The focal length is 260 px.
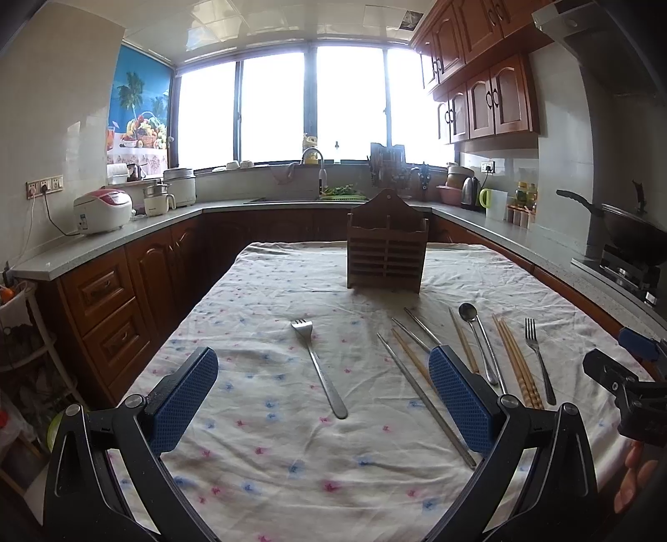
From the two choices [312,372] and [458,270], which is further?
[458,270]

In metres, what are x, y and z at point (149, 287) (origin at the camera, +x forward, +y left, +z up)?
(1.012, 0.804, -0.065)

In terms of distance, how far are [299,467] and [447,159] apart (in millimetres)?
2418

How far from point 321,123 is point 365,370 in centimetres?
216.2

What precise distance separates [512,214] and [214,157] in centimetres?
235.8

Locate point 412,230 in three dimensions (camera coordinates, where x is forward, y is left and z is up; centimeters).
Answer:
(48.0, -18.0, 8.5)

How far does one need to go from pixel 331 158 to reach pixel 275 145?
50.8 centimetres

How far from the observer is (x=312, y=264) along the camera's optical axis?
0.610 meters

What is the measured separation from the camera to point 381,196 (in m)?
0.481

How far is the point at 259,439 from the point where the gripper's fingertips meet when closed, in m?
0.136

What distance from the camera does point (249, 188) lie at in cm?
195.8

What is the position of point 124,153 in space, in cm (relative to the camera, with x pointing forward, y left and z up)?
(134.7, 146.9, 90.1)

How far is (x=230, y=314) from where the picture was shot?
1.287 ft

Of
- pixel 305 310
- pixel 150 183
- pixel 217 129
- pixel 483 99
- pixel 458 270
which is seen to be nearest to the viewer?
pixel 305 310

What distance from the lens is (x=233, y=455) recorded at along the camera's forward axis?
0.549 feet

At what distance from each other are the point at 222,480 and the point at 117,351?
0.987 m

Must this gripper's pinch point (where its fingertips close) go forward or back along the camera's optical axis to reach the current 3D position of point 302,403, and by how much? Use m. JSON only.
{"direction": "forward", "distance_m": 0.099}

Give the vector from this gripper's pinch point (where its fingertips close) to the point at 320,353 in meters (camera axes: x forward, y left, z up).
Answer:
(0.175, 0.000, -0.063)

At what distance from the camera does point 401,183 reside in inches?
67.49

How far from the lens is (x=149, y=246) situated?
39.61 inches

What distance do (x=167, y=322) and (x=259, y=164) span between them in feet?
5.040

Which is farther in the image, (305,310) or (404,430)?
(305,310)

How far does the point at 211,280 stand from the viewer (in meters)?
1.658

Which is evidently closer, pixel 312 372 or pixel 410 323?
pixel 312 372

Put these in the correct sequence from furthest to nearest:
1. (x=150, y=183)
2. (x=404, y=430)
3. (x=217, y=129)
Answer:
(x=217, y=129)
(x=150, y=183)
(x=404, y=430)

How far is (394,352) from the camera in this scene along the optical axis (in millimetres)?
304

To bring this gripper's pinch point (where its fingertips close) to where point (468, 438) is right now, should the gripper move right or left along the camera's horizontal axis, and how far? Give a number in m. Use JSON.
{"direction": "right", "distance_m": 0.050}
